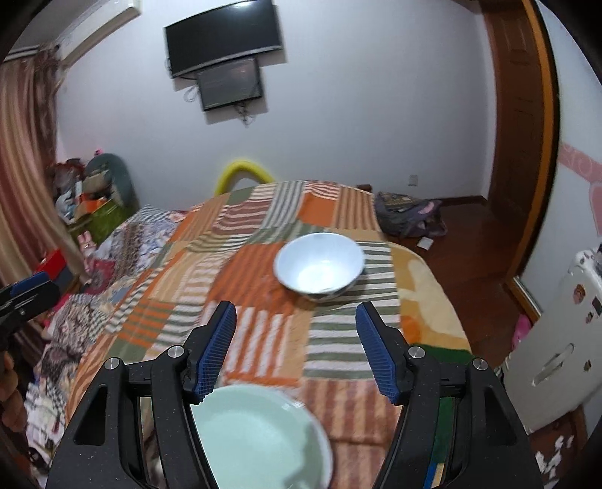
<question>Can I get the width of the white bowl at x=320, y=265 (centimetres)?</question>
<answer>14.4</answer>
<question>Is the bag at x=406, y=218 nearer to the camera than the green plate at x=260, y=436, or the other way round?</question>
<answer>green plate</answer>
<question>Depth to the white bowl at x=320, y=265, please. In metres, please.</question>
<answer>0.422</answer>
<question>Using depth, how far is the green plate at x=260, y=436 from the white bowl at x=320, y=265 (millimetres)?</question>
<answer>301</answer>
